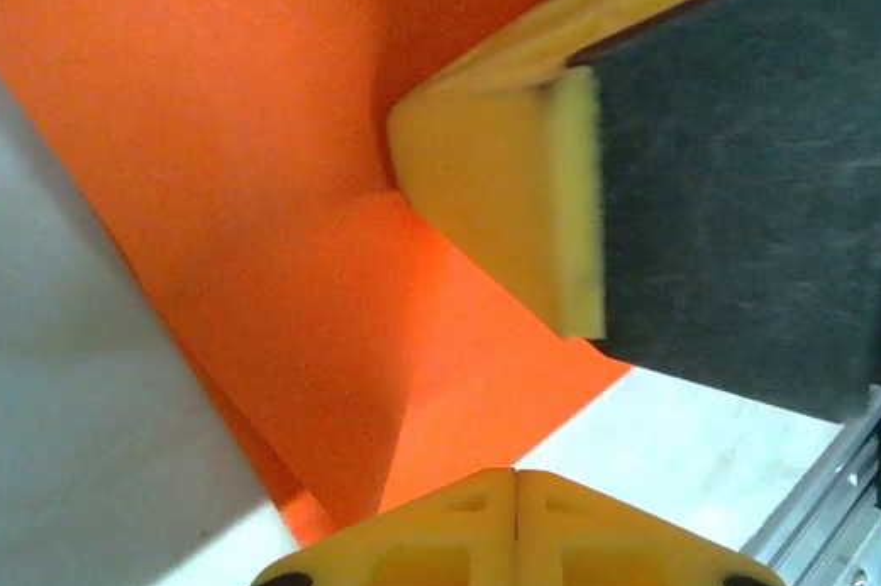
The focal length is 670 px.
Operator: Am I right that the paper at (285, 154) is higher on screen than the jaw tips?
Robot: Yes.
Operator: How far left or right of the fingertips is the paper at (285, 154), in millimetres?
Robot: 31 millimetres to the left to line up with the paper at (285, 154).
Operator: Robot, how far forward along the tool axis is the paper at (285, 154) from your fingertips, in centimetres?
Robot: Approx. 1.6 centimetres.
